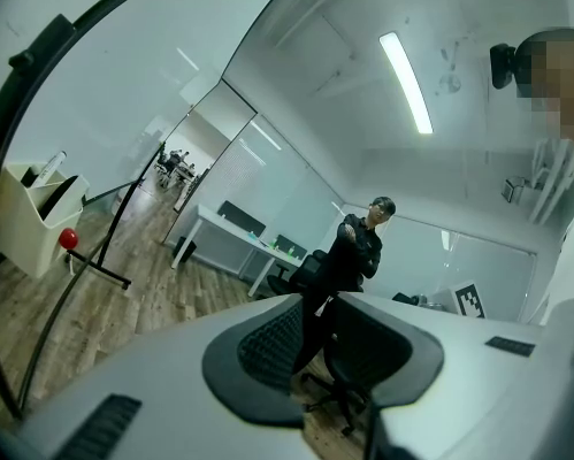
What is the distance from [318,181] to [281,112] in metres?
1.395

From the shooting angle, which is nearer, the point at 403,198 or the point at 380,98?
the point at 380,98

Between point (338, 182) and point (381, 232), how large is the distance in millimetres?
1361

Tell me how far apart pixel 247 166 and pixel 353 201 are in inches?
87.82

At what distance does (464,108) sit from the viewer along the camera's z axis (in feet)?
3.876

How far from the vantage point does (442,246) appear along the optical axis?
1.862 m

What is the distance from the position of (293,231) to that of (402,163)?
2.533 metres

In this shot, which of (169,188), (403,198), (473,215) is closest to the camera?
(473,215)

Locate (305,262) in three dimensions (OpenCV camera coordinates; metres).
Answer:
(0.286, 0.526, 2.744)

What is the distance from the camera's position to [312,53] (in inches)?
73.03

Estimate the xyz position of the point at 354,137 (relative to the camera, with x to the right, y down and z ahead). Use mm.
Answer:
(1417, -1982, 3191)

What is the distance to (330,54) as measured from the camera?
1.721 meters

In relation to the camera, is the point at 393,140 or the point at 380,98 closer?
the point at 380,98

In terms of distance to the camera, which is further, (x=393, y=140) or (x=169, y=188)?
(x=169, y=188)

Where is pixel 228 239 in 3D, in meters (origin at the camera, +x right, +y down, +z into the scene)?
(-0.921, 0.160, 2.721)

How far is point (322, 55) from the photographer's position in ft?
5.931

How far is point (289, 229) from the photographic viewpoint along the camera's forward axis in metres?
3.157

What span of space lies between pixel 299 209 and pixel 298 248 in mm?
765

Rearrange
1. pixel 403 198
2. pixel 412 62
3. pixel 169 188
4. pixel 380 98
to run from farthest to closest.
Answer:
pixel 169 188 → pixel 403 198 → pixel 380 98 → pixel 412 62

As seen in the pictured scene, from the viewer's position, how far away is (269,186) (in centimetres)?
276.0

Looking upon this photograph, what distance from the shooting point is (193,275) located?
7.035 ft

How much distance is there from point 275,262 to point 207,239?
1.082 metres

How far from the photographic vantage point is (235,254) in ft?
9.359
